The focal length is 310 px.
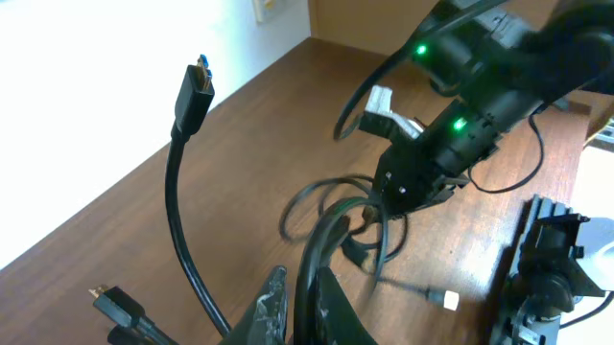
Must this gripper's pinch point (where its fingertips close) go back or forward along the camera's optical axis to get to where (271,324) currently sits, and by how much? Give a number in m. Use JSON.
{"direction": "back", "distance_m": 0.034}

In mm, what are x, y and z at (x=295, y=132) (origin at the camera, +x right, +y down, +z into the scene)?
(-28, -97, 751)

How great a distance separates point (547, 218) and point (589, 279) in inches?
3.08

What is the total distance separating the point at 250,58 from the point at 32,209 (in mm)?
614

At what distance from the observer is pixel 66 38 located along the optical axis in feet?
1.704

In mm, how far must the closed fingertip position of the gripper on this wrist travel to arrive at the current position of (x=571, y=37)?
236

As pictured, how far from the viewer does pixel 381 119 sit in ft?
1.109

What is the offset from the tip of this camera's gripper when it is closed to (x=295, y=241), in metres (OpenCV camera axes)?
(-0.020, 0.089, 0.462)

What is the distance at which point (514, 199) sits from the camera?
580mm

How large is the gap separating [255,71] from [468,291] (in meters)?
0.776

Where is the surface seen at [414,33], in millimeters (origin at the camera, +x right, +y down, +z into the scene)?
(96, -125, 276)

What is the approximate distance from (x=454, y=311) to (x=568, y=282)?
6.50 inches

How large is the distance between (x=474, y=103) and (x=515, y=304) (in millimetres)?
322

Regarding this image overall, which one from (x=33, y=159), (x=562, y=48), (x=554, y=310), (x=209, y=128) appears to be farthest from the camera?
(x=209, y=128)

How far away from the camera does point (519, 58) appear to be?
0.231 meters

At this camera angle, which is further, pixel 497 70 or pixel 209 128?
pixel 209 128

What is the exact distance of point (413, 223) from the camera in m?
0.563

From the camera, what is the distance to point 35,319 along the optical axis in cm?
50.2

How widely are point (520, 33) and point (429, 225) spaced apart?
0.378 metres

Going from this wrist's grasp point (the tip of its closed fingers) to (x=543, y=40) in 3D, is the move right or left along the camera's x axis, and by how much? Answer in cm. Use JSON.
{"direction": "right", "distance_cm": 16.5}

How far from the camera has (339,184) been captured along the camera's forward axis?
63.5cm

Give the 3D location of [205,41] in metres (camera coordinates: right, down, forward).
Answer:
(-0.244, -0.316, 0.743)

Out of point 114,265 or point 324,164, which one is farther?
point 324,164

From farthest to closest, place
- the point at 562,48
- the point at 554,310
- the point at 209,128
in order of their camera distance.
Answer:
the point at 209,128, the point at 554,310, the point at 562,48

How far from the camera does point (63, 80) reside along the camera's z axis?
1.767 feet

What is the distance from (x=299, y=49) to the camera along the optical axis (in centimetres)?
102.2

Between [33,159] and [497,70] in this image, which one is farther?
[33,159]
